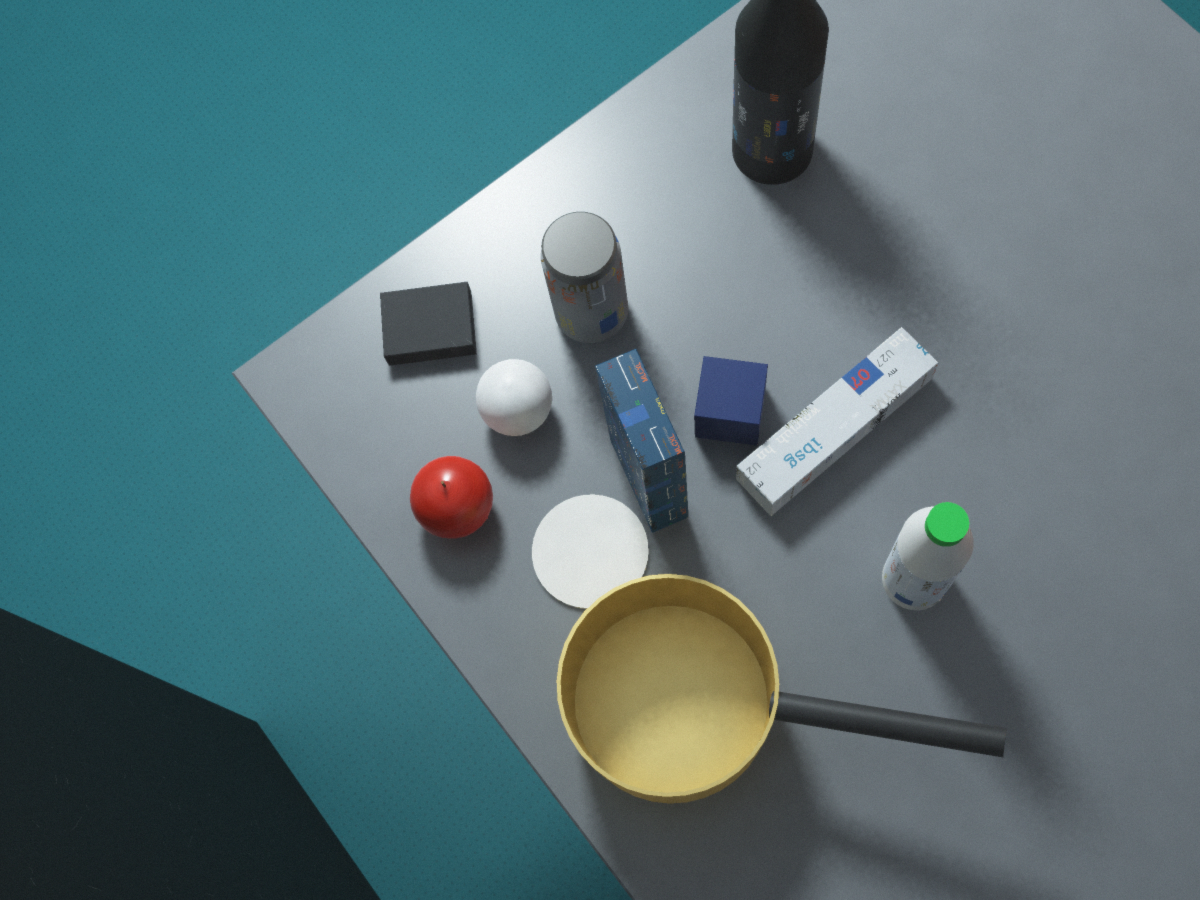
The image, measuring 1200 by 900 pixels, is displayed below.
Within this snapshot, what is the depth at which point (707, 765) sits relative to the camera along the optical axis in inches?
44.69

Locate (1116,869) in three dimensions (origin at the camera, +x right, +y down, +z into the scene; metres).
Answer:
(0.403, 0.327, 1.090)

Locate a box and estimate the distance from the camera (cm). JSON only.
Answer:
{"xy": [644, 440], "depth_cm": 104.5}

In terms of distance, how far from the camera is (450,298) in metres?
1.266

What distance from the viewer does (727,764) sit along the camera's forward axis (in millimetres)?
1134

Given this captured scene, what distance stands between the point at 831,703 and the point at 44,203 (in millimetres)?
1916

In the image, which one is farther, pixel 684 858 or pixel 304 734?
pixel 304 734

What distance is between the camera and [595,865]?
6.641ft

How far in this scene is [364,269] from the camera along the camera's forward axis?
7.751 feet

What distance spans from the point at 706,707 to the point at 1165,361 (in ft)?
1.651

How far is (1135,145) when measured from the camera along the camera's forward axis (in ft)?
4.229

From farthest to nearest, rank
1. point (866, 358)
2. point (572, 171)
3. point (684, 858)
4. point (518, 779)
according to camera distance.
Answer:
1. point (518, 779)
2. point (572, 171)
3. point (866, 358)
4. point (684, 858)

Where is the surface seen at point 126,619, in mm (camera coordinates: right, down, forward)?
(-744, 266, 2196)

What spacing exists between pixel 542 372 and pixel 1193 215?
60.5 cm

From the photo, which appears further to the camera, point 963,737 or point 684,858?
point 684,858

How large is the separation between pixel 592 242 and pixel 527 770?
44.62 inches

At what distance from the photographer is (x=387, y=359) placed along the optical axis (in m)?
1.260

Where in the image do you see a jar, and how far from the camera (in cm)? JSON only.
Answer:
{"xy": [585, 276], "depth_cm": 114.1}

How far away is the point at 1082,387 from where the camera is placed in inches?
47.96
